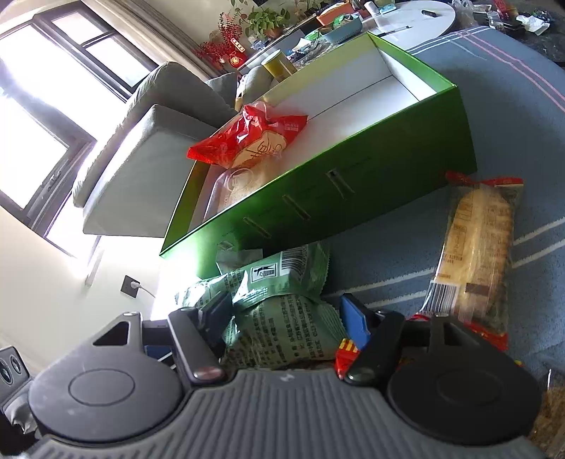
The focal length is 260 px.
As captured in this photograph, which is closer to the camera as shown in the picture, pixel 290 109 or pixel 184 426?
pixel 184 426

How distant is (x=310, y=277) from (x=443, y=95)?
0.120m

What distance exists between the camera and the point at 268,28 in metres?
1.597

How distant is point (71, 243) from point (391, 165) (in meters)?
1.272

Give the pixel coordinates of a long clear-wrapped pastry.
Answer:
(477, 247)

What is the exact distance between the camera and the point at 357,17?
2.078 feet

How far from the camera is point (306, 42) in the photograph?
33.39 inches

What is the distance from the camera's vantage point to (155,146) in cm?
45.7

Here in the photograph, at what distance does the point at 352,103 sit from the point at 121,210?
64.2 centimetres

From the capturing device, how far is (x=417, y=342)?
0.074 meters

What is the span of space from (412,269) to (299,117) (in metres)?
0.239

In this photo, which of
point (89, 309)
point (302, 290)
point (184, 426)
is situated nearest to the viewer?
point (184, 426)

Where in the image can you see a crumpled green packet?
(286,328)

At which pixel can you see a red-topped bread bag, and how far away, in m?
[247,138], 0.253 m

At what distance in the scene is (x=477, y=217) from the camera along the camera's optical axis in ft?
0.352

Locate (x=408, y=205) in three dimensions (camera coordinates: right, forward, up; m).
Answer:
(0.083, 0.164, 0.020)

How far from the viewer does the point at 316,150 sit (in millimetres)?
268

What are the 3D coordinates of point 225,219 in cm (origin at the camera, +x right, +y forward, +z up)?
(-4.2, 18.4, 1.1)

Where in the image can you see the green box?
(353, 191)

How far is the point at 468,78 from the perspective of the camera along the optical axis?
17.5 cm

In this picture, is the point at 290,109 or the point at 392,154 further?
the point at 290,109
